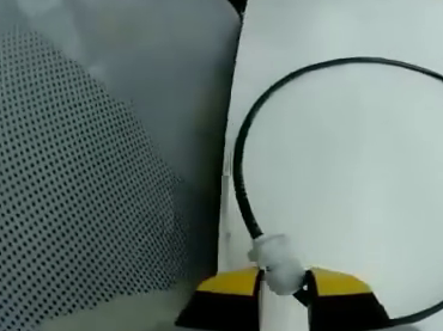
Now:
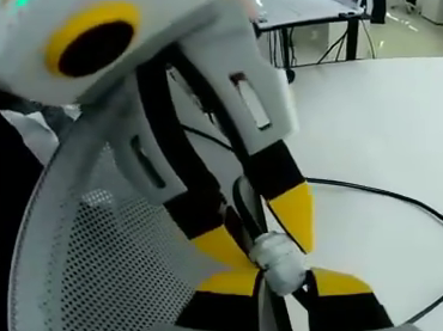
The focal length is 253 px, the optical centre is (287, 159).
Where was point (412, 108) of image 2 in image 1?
[438, 17]
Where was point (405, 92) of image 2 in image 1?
[433, 5]
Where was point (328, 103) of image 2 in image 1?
out of view
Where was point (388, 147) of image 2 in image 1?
[403, 34]
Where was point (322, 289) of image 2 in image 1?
on the gripper
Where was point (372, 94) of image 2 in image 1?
out of view
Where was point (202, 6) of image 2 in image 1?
out of view
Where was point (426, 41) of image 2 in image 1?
out of view
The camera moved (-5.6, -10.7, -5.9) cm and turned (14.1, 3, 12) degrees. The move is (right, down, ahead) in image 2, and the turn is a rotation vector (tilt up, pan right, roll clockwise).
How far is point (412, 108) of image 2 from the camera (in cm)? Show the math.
In image 1: (438, 17)
Lens distortion: too large to triangulate
Depth by eye ≈ 48.0 cm
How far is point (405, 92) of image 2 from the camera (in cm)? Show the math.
In image 1: (433, 5)
Lens distortion: too large to triangulate
Depth by eye ≈ 51.8 cm
